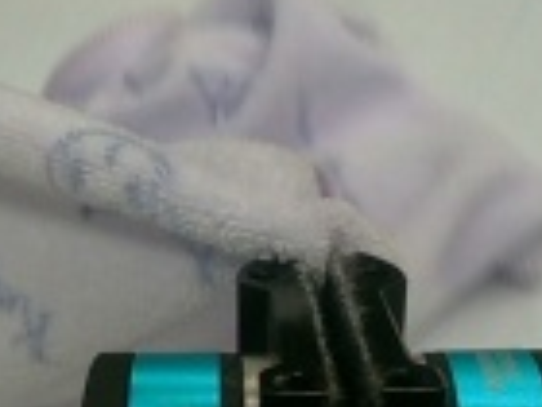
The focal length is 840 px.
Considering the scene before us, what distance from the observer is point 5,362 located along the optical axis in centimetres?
17.5

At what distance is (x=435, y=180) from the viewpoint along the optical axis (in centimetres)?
23.5

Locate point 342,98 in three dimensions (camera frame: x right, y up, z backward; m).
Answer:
(0.021, 0.030, -0.254)

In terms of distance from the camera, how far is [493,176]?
0.23 metres

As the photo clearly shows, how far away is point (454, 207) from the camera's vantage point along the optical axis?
9.10 inches

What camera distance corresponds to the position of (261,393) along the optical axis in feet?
0.26

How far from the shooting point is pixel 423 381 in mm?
77

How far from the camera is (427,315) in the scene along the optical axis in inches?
9.20

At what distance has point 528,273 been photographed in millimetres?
239

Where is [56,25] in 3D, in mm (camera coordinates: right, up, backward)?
(-102, 84, -405)

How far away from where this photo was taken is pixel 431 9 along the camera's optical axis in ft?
1.15
